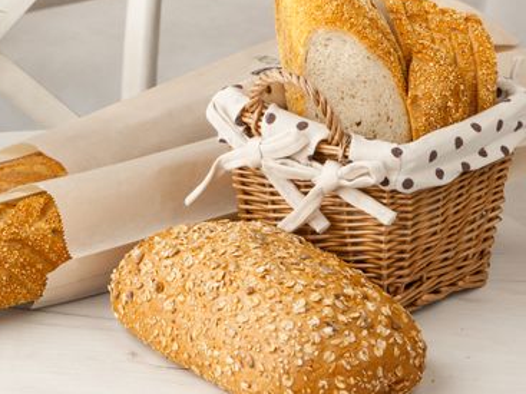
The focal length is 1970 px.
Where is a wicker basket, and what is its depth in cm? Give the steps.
Position in the image: (419, 229)
Edges: (247, 132), (488, 264)
Apparent size = sqrt((488 - 247)**2 + (264 - 132)**2) = 275 px
Physical size ~ 23.1 cm
Depth = focal length * physical size / apparent size = 1970 * 23.1 / 275 = 165.5 cm
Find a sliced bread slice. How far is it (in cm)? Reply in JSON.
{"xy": [340, 50], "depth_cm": 163.3}
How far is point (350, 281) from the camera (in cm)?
157.6
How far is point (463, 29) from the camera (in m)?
1.701
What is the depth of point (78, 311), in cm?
169.1
